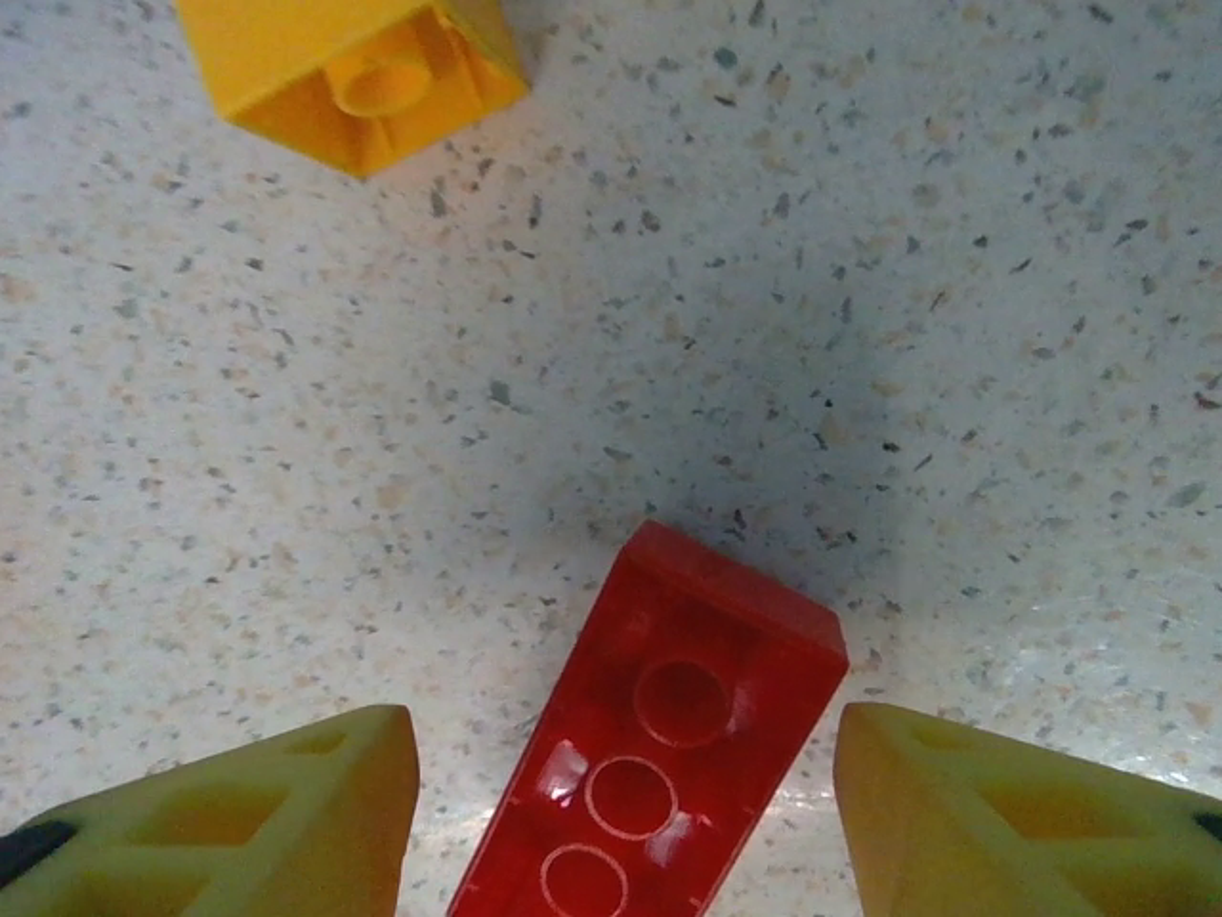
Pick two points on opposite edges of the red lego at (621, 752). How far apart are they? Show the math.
Real span ~ 3.2 cm
Opposite edges: (542, 713), (757, 820)
Span in the image = sqrt((757 - 542)**2 + (820 - 713)**2) = 240 px
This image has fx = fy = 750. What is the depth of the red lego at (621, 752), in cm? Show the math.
Depth = focal length * real span / span in the image = 750 * 3.2 / 240 = 10.0 cm
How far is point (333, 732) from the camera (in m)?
0.082
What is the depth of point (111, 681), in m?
0.145
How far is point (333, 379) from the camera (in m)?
0.125
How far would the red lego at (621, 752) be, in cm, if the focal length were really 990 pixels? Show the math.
Depth = focal length * real span / span in the image = 990 * 3.2 / 240 = 13.2 cm
